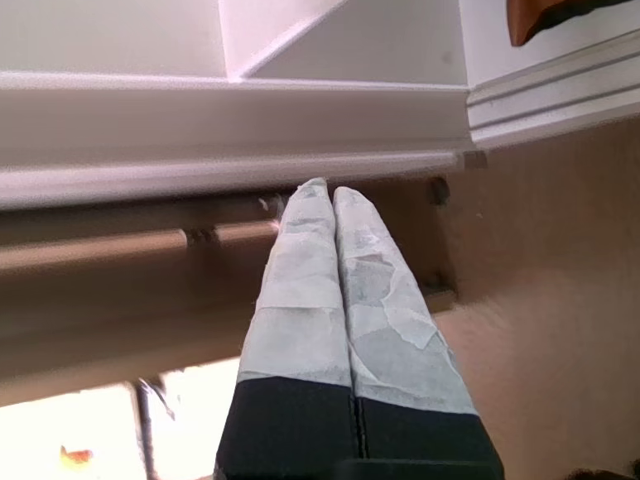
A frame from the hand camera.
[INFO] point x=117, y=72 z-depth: 64.5 cm
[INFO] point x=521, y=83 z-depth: 87.0 cm
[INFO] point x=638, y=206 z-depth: 81.1 cm
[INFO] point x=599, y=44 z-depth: 75.6 cm
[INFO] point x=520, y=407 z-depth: 105.3 cm
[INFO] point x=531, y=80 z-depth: 85.2 cm
